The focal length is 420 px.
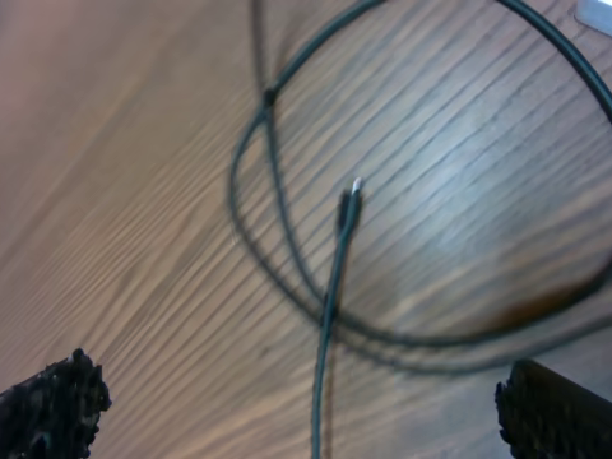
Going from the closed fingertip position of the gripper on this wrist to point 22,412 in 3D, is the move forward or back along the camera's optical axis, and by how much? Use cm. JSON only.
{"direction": "back", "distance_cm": 2.6}

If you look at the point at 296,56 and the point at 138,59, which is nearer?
the point at 296,56

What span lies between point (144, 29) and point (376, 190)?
0.663 feet

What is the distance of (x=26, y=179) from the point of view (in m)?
0.342

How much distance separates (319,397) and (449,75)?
0.188m

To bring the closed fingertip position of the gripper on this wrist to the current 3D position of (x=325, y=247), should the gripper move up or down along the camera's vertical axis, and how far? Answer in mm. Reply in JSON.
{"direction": "up", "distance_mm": 24}

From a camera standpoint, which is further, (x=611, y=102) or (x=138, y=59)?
(x=138, y=59)

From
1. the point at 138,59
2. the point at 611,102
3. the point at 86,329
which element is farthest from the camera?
the point at 86,329

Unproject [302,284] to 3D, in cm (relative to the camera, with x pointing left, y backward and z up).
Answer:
(0.2, -24.0, -3.2)

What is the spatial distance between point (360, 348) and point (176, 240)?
14.0cm

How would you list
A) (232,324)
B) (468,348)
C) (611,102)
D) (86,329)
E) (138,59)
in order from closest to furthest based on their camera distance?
(611,102)
(468,348)
(232,324)
(138,59)
(86,329)

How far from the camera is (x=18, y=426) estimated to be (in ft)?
0.222

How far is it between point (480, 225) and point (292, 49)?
144 mm

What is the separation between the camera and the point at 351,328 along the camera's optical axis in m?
0.229

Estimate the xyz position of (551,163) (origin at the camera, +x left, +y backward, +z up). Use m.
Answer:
(-0.113, -0.188, 0.030)

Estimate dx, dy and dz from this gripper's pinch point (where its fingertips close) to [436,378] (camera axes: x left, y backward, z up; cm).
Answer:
(-6.7, -11.8, -4.2)

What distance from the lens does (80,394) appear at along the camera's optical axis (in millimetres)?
85

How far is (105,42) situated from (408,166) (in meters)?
0.243

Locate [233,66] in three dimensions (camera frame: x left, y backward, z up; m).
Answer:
(0.045, -0.257, 0.101)

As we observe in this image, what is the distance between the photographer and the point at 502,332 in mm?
198

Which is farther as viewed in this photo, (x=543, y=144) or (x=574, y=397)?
(x=543, y=144)

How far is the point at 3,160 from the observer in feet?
1.163

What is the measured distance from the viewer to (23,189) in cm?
34.4

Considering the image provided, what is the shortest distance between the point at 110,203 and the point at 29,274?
0.362 ft

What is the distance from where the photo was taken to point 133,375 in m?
0.296

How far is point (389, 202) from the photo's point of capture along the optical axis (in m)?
0.219

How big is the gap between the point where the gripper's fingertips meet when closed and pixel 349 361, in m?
0.143
